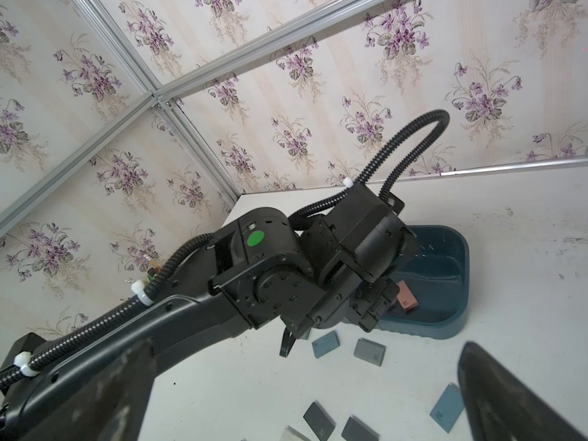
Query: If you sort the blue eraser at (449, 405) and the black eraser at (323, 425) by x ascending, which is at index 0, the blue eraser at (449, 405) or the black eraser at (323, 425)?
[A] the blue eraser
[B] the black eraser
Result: B
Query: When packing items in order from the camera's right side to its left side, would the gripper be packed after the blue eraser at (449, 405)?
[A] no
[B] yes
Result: B
